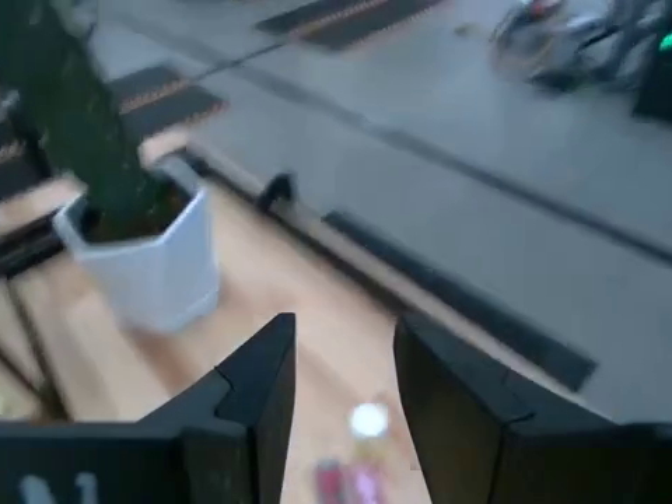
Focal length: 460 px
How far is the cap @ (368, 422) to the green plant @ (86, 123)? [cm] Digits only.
32
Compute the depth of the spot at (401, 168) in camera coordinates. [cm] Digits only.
224
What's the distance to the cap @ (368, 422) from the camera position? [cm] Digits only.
35
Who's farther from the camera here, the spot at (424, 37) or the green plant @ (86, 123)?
spot at (424, 37)
